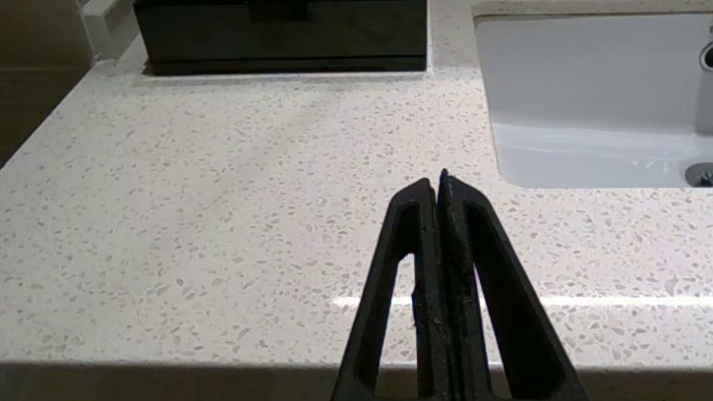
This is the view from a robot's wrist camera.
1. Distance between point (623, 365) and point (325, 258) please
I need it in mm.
About 150 millimetres, straight-line.
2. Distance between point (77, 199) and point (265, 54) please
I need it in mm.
About 181 millimetres, straight-line.
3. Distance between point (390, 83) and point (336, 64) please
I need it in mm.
About 45 millimetres, straight-line.
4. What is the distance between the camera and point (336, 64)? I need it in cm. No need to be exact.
Point (336, 64) sits about 49 centimetres away.
